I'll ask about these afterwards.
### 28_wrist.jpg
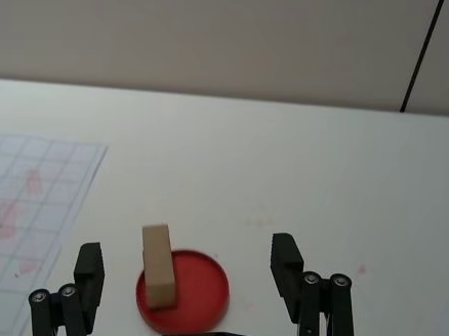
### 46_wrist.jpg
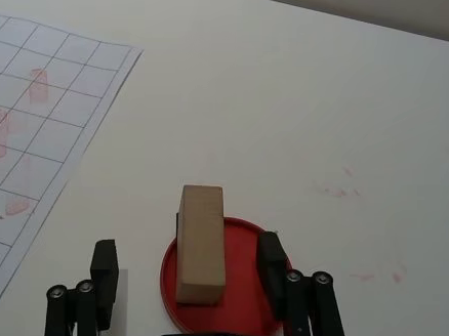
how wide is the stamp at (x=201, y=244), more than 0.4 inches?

Yes

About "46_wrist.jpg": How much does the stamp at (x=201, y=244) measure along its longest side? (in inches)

Approximately 2 inches

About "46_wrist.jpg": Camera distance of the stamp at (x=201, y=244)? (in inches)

Approximately 7 inches

